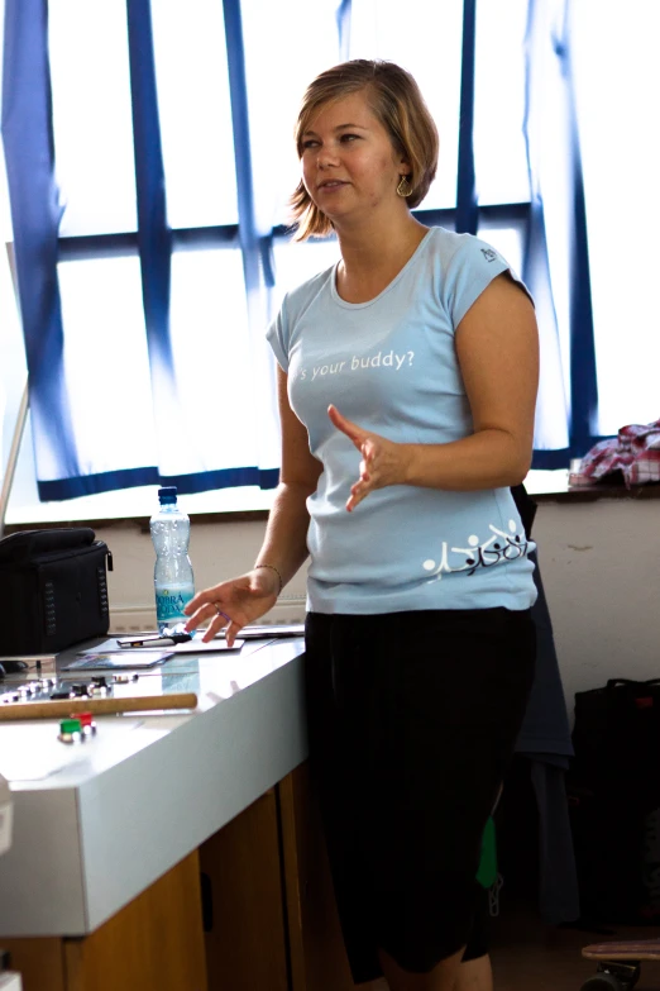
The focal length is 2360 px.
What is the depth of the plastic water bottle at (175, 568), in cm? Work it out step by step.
Opposite edges: (166, 486), (177, 630)
True size across the view: about 22.6 cm
Apparent size = sqrt((177 - 166)^2 + (630 - 486)^2) = 144 px
Distance = focal length * true size / apparent size = 2360 * 22.6 / 144 = 370.4 cm
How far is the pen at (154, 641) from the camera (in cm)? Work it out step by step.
Opposite edges: (117, 646), (192, 637)
True size across the view: about 10.1 cm
Apparent size = sqrt((192 - 117)^2 + (646 - 637)^2) = 76 px
Distance = focal length * true size / apparent size = 2360 * 10.1 / 76 = 313.6 cm
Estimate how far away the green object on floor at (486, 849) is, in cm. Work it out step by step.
Opposite edges: (493, 818), (483, 887)
True size across the view: about 9.7 cm
Apparent size = sqrt((493 - 483)^2 + (887 - 818)^2) = 70 px
Distance = focal length * true size / apparent size = 2360 * 9.7 / 70 = 327.0 cm
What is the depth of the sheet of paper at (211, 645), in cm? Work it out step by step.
Opposite edges: (169, 647), (242, 647)
True size across the view: about 9.7 cm
Apparent size = 242 - 169 = 73 px
Distance = focal length * true size / apparent size = 2360 * 9.7 / 73 = 313.6 cm
